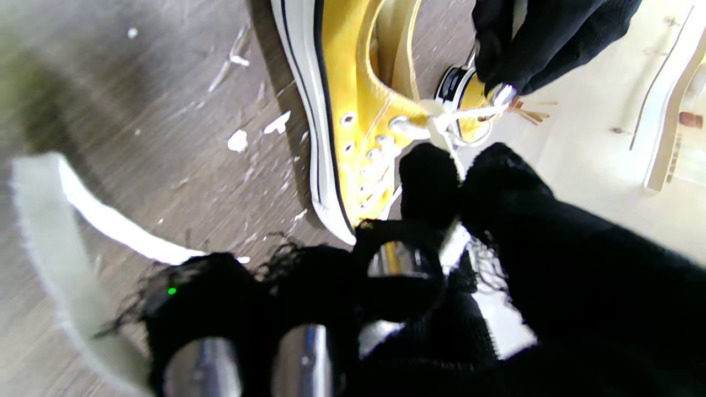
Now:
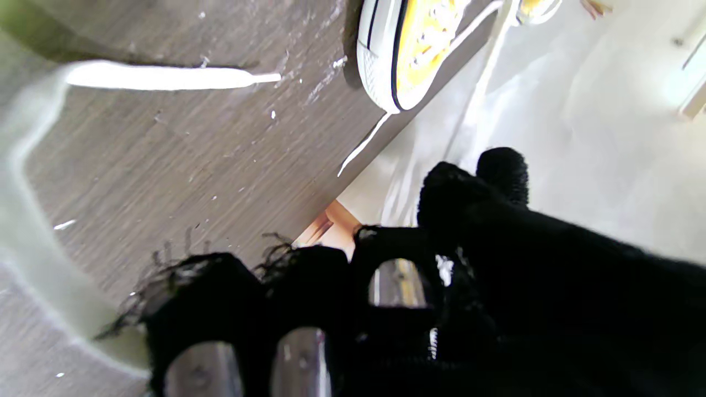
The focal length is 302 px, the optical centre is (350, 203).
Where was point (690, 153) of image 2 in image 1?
[674, 222]
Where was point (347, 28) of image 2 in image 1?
[300, 191]
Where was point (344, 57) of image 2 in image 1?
[304, 210]
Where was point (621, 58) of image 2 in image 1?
[570, 151]
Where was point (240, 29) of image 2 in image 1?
[196, 221]
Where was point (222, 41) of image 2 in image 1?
[180, 234]
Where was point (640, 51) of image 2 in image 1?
[584, 143]
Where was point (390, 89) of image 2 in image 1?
[349, 229]
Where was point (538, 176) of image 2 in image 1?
hidden
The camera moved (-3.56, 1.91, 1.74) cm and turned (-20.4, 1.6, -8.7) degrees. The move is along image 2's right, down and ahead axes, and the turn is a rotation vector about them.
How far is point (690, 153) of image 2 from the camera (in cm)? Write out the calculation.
In image 1: (674, 222)
Lens distortion: too large to triangulate
Depth by eye ~ 53.7 cm
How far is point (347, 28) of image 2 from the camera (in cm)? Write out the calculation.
In image 1: (300, 191)
Lens distortion: small
With the camera's turn undone = (300, 191) rotated by (20.4, -1.6, 8.7) degrees = (298, 68)
Parallax in x = 298 - 347 = -49 px
Pixels from centre = 298 - 350 = -52 px
Depth = (focal length * move right - pixels from centre * move ahead) / parallax = (302 * (-3.56) - (-52) * 1.74) / (-49) = (-1075.12 - (-90.48)) / (-49) = -984.64 / (-49) = 20.1 cm
